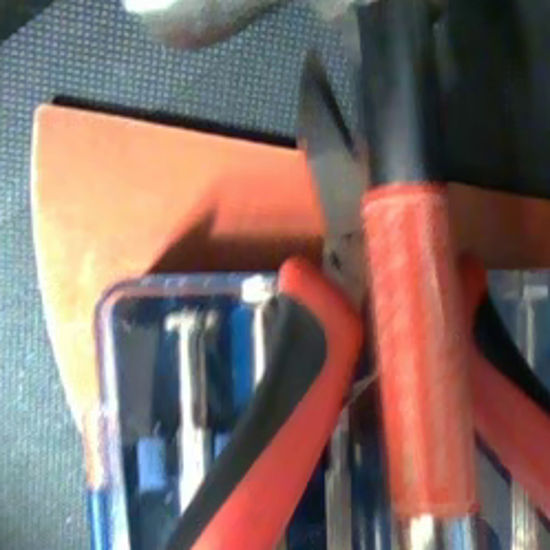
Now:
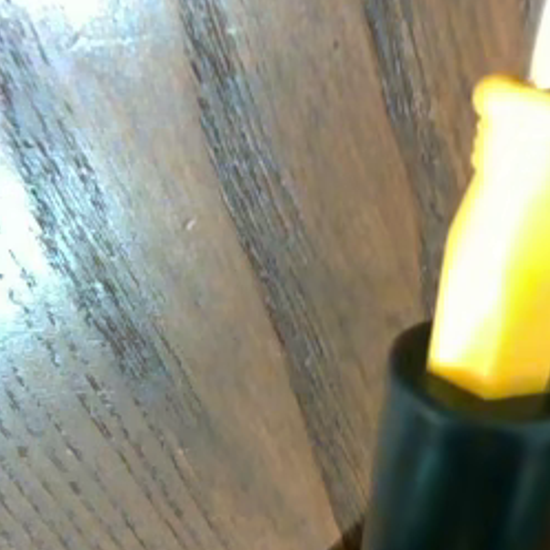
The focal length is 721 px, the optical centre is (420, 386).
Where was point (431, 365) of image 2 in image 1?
moved
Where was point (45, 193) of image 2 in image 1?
out of view
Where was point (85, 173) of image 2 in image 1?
out of view
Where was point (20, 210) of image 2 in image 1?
out of view
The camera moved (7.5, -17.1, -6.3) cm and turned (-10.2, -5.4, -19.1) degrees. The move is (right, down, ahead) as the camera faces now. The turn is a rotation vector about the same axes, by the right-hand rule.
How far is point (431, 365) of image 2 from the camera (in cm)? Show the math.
In image 1: it moved, so can't triangulate
Estimated depth ≈ 6.7 cm
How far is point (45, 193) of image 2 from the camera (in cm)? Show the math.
In image 1: out of view, so can't triangulate
Estimated depth ≈ 6.8 cm
